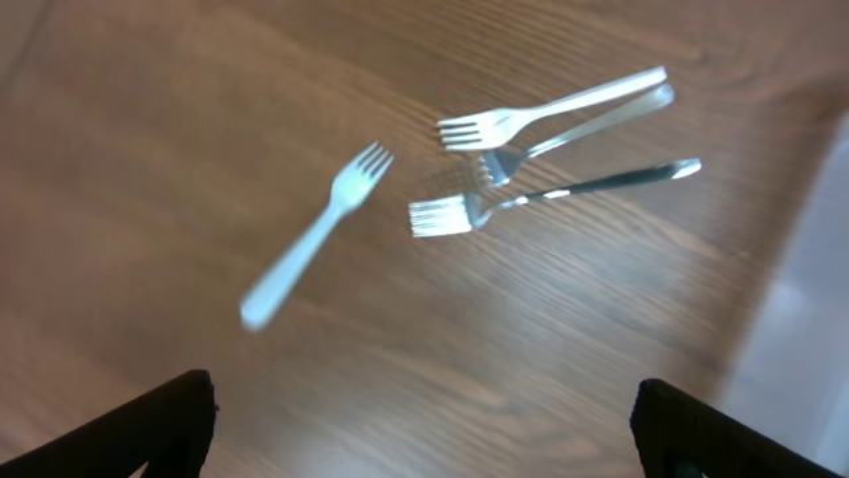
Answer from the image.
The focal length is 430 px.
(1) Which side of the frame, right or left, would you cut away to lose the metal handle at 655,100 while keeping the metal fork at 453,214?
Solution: right
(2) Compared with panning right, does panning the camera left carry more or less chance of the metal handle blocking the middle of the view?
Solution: less
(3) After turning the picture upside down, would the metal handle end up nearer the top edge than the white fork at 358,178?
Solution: no
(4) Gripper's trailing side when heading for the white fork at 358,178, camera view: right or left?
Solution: right
